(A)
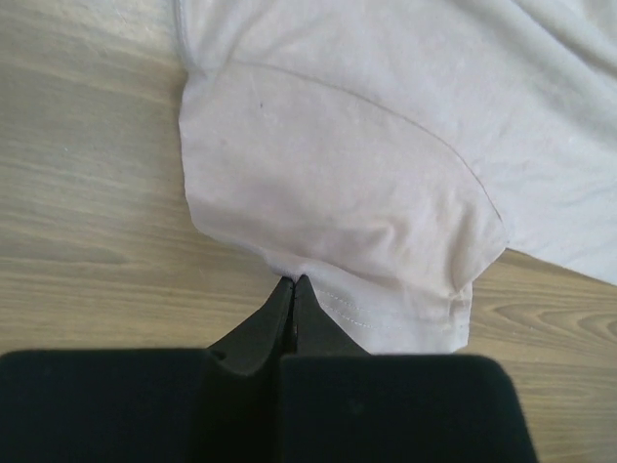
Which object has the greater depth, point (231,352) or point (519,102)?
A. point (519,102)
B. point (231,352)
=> A. point (519,102)
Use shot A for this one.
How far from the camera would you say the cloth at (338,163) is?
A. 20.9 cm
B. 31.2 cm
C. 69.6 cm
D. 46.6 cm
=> A. 20.9 cm
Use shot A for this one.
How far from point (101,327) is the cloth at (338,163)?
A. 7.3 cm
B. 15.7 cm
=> B. 15.7 cm
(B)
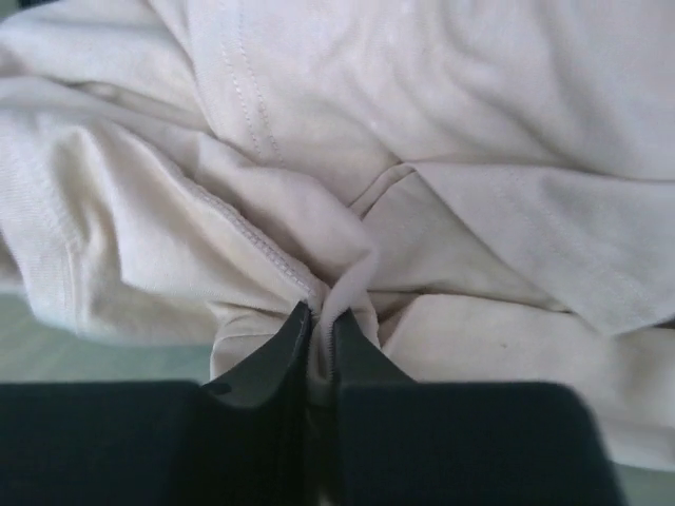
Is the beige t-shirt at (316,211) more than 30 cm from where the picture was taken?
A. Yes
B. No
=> B. No
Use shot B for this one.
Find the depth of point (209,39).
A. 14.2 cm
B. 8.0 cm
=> A. 14.2 cm
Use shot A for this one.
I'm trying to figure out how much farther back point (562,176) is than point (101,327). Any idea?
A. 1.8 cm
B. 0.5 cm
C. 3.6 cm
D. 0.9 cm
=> C. 3.6 cm
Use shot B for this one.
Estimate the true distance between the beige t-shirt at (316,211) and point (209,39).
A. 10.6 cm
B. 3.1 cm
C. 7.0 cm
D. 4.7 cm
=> C. 7.0 cm
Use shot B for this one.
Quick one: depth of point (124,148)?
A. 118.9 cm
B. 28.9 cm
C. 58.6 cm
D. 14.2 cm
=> D. 14.2 cm
